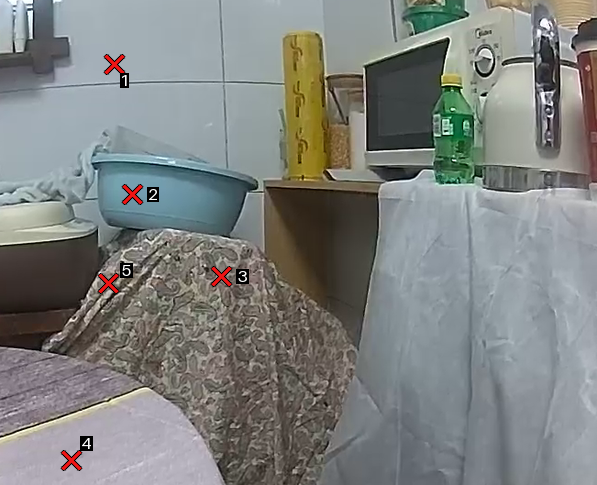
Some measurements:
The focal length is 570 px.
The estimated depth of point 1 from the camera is 132.6 cm.
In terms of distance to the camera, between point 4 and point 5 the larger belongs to point 5.
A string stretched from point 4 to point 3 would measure 61.7 cm.
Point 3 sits 99.9 cm from the camera.
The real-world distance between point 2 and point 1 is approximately 48.7 cm.
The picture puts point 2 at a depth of 103.5 cm.
